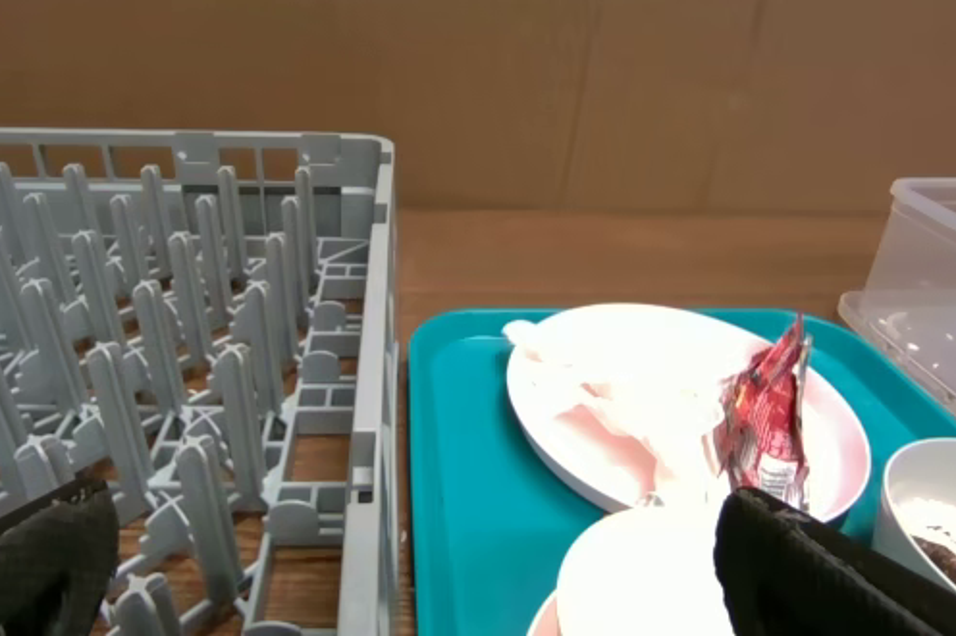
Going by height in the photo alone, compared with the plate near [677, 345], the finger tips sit lower.
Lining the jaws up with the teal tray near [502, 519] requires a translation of 4 cm right and 15 cm down.
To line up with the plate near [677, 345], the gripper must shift right.
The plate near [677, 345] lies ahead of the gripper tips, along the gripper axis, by 28 cm.
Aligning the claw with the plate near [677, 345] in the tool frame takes 17 cm right and 14 cm down.
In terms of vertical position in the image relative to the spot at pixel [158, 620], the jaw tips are further up.
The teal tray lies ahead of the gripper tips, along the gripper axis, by 15 cm.
